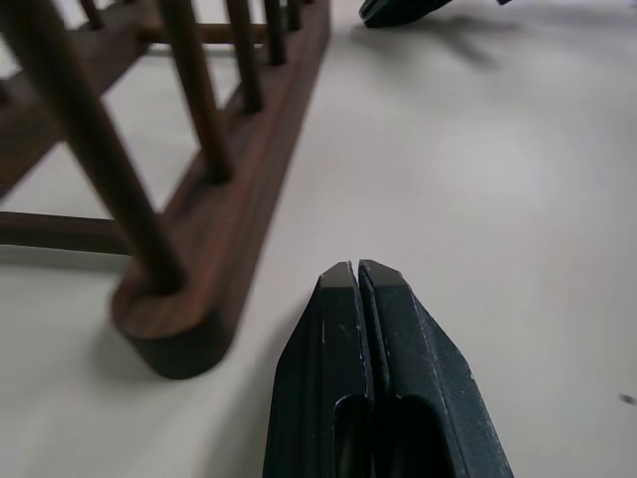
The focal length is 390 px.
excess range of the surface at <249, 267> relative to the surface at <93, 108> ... 0.049 metres
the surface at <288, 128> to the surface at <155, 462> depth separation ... 0.063 metres
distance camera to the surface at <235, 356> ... 0.099 metres
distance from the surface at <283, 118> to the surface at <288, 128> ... 0.007 metres
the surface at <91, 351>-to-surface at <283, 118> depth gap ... 0.039 metres
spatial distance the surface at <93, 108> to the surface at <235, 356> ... 0.064 metres
